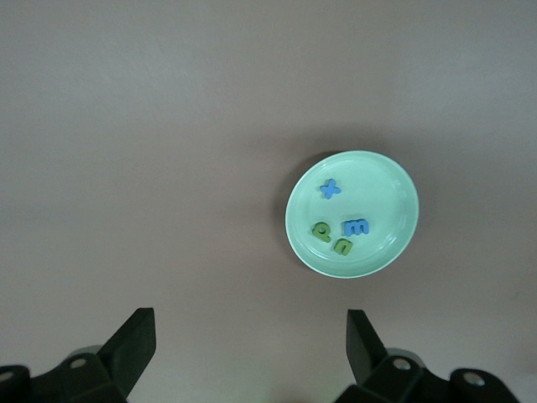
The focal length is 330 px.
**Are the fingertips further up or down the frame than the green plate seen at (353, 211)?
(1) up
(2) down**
2

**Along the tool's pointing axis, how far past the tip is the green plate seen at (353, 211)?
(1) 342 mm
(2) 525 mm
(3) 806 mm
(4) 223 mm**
1

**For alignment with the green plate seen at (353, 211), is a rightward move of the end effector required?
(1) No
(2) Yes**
2

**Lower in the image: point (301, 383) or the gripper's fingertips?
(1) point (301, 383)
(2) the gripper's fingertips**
1

